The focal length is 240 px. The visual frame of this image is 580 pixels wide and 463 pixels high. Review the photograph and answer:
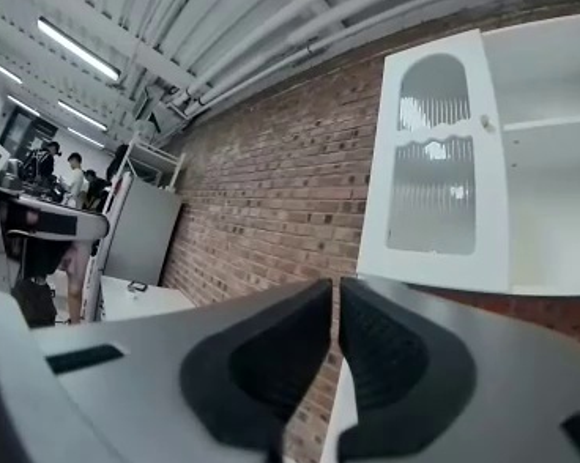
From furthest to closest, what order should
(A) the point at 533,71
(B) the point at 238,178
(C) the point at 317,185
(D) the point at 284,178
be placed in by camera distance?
(B) the point at 238,178, (D) the point at 284,178, (C) the point at 317,185, (A) the point at 533,71

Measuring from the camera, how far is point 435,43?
442 mm

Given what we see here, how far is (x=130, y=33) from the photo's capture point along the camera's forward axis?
187.6 cm

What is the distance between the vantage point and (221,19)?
152.1 centimetres

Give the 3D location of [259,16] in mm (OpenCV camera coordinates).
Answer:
(-327, -1654, 1407)

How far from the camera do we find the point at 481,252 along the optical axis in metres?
0.34

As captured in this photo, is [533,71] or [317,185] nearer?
[533,71]

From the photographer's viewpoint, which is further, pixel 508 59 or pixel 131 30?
pixel 131 30

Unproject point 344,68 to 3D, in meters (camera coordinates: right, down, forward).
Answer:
(0.304, -0.971, 1.177)

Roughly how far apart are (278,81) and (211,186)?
1056 millimetres

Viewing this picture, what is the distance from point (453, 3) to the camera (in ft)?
2.14

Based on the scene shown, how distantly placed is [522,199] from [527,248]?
5.25 inches

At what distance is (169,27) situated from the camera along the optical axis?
5.695 feet

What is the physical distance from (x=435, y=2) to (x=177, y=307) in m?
2.32

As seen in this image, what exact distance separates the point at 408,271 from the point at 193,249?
1.83 meters

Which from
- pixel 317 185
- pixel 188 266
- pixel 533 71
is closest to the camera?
pixel 533 71

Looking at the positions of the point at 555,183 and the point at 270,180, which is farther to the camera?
the point at 270,180

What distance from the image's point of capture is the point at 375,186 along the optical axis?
0.52 m

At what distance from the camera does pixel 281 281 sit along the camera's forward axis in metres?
1.16

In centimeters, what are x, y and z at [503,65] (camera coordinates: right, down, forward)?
(62.4, -45.5, 40.6)

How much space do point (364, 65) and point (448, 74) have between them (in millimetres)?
844

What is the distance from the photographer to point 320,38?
117.4 centimetres

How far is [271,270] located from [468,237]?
0.97 m
